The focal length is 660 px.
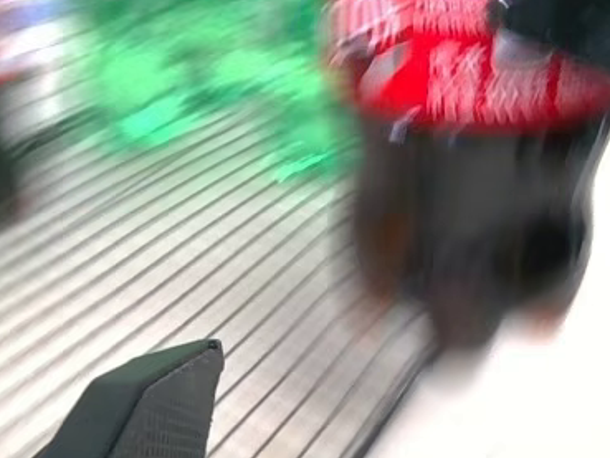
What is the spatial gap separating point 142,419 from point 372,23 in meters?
0.084

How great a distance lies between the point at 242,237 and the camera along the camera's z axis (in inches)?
12.49

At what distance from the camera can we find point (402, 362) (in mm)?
249

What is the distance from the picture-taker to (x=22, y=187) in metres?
0.319

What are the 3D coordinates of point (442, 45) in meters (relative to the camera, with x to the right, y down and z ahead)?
(0.025, -0.033, 0.120)

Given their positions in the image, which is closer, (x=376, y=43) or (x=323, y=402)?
(x=376, y=43)

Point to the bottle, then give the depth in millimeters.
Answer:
(463,111), 127 millimeters

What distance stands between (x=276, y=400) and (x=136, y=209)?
0.143 metres

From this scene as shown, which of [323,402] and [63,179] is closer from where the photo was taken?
[323,402]

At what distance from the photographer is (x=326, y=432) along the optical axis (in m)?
0.222

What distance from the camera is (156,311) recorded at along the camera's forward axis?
274 millimetres

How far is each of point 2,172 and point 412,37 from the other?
0.237 meters

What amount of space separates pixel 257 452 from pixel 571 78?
155 millimetres

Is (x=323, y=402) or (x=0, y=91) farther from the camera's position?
(x=0, y=91)

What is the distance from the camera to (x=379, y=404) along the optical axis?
0.232 meters

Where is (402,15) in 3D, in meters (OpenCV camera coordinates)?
(0.018, -0.038, 0.121)

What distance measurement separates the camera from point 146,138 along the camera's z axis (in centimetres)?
38.6

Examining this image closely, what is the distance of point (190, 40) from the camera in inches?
14.73
